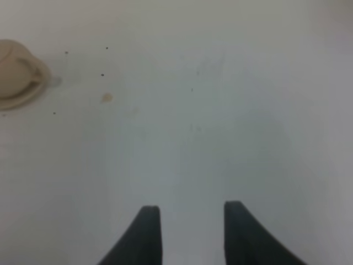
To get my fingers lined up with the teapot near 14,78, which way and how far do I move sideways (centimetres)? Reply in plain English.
Lining my fingers up with the teapot near 14,78 takes a sideways move of 21.2 cm left.

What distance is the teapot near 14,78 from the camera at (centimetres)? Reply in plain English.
In this image, the depth of the teapot near 14,78 is roughly 45.8 cm.

